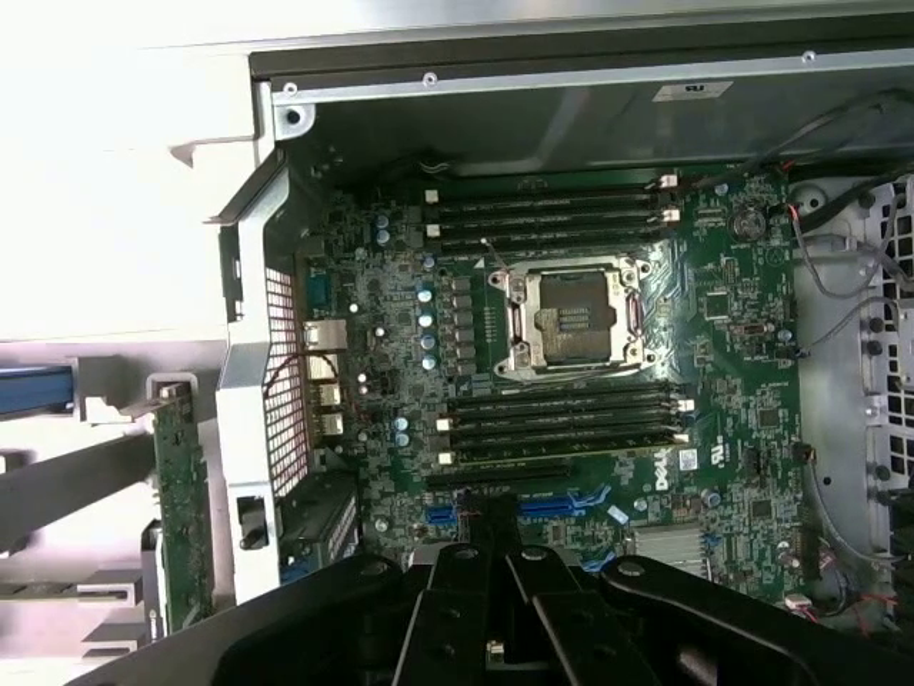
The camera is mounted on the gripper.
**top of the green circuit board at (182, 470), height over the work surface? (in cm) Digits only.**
7.6

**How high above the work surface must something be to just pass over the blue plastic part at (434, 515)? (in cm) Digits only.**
1.6

